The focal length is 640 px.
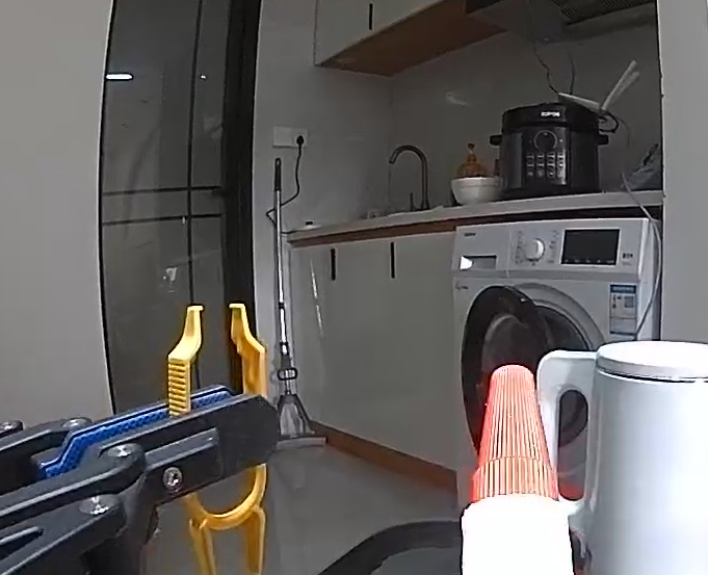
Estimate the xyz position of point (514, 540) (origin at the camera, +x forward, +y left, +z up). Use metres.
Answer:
(0.107, -0.029, -0.046)

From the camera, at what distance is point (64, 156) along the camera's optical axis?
173.9 centimetres

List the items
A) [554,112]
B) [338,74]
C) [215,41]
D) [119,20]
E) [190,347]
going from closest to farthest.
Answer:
[190,347] < [554,112] < [119,20] < [215,41] < [338,74]

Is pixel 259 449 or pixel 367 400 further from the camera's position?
pixel 367 400

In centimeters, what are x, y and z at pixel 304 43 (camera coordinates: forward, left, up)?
(282.2, 28.0, 113.8)

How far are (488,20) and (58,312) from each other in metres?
1.625

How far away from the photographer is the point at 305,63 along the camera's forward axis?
283.2cm

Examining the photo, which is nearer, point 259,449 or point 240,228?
point 259,449

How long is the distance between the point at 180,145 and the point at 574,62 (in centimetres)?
156.4

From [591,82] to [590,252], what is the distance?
0.960m

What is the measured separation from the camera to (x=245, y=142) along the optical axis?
2.702 meters

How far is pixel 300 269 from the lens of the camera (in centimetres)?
272.2

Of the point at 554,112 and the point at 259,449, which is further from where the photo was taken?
the point at 554,112

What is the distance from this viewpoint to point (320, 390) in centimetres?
264.0

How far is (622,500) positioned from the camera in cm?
48.6

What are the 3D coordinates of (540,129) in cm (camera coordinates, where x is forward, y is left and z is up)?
(159.6, -46.0, 42.8)

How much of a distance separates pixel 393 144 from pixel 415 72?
35.4cm

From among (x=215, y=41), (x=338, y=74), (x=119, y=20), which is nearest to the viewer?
(x=119, y=20)

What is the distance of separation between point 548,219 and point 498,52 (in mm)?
1120

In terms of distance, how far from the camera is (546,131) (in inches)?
62.54

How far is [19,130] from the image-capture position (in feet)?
5.460

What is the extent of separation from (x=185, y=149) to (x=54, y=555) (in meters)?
2.689

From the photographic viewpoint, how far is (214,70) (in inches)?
104.70
